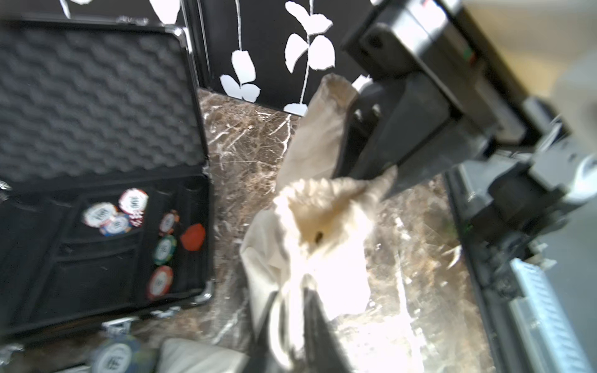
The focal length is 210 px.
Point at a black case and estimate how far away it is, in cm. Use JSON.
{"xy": [102, 123], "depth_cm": 30.0}
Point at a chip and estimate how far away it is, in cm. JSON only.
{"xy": [166, 245], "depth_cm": 30.3}
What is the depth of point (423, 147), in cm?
9.6
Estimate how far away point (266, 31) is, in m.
0.568
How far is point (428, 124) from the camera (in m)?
0.090
